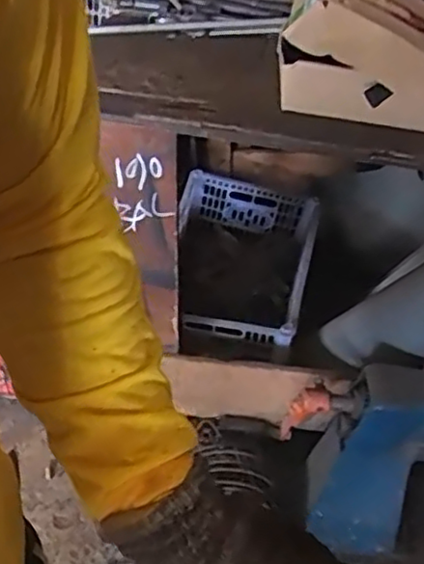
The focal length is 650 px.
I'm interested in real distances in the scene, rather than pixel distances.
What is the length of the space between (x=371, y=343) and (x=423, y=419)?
170 mm

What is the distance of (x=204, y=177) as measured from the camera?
1562 millimetres

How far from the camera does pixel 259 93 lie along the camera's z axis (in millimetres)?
1014

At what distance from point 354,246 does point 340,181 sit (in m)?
0.184

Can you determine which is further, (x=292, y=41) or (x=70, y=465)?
(x=292, y=41)

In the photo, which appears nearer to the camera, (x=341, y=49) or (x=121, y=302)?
(x=121, y=302)

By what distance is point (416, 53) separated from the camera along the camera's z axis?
813 millimetres

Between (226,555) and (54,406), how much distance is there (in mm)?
128

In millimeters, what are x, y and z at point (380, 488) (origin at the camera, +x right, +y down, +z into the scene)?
(297, 367, 1146)

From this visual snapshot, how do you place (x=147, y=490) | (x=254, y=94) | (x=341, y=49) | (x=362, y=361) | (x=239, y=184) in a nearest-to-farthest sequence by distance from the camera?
(x=147, y=490) < (x=341, y=49) < (x=254, y=94) < (x=362, y=361) < (x=239, y=184)

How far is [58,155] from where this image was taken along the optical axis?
327mm

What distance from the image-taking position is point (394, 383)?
1064 mm

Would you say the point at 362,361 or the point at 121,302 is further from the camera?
the point at 362,361

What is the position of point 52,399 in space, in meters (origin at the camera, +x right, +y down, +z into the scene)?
(-0.092, 0.068, 0.371)

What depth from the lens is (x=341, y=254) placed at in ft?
5.606

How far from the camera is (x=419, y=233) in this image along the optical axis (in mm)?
1532

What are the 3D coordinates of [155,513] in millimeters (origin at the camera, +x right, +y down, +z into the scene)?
(-31, 129, 355)

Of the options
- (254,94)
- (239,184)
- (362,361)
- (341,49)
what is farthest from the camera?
(239,184)

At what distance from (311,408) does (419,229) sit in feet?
2.178

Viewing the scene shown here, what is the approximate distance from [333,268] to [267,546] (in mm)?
1399

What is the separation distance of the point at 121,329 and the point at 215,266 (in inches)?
49.66

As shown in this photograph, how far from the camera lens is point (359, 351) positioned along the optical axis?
3.889ft

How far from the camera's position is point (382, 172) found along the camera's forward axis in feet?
5.333
